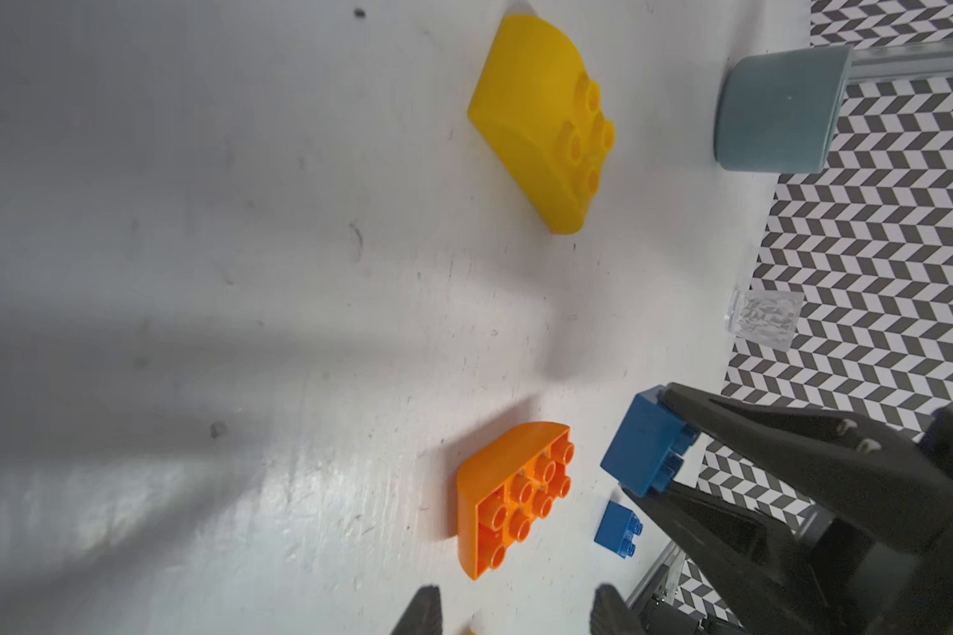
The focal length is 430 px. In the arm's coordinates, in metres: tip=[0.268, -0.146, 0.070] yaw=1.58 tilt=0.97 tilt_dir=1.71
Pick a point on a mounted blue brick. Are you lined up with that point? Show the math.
Mounted blue brick: at (644, 456)
Going straight down, the gripper lands at: (344, 499)
Gap right in the picture ≈ 0.088 m
Gap up in the picture ≈ -0.013 m (measured in the arm's xy plane; from this camera angle, the point appears above the landing spot)
Picture right, in the arm's axes = (cos(yaw), sin(yaw)) = (cos(1.58), sin(1.58)) = (-0.009, 1.000)
Picture up, in the arm's axes = (-sin(yaw), cos(yaw)) = (-1.000, -0.009)
Move = gap right * picture right + gap up * picture up = 0.088 * (-0.009, 1.000) + (-0.013) * (-1.000, -0.009) = (0.012, 0.088) m
Target = tip + move = (0.268, -0.146) + (0.012, 0.088) = (0.280, -0.058) m
Length of the move = sqrt(0.012^2 + 0.088^2) = 0.089 m
Lined up (within 0.02 m)? 0.089 >= 0.02, so no
